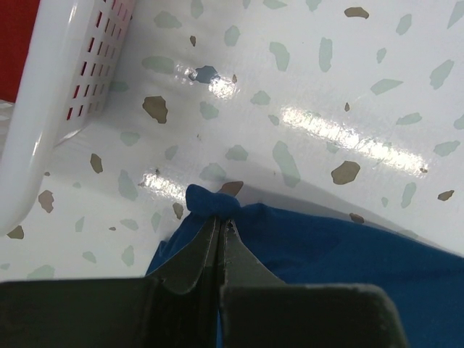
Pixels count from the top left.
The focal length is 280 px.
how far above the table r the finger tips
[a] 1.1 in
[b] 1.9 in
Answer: [b] 1.9 in
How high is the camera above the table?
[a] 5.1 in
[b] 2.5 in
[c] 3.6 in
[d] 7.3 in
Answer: [d] 7.3 in
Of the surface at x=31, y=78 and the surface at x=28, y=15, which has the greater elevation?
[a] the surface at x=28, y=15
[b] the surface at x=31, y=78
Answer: [b] the surface at x=31, y=78
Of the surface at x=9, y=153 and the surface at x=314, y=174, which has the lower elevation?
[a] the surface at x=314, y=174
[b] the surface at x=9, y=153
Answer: [a] the surface at x=314, y=174
